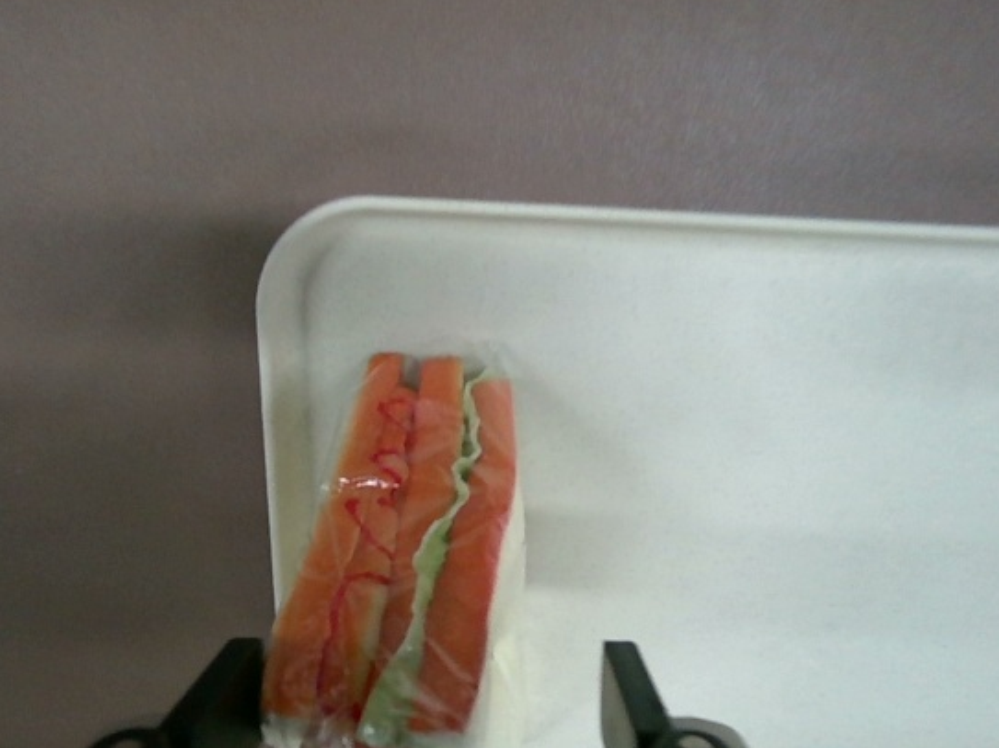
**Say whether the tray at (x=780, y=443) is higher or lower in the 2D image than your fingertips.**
Higher.

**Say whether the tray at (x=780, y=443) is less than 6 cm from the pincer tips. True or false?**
False.

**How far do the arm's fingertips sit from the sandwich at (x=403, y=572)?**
2.5 cm.

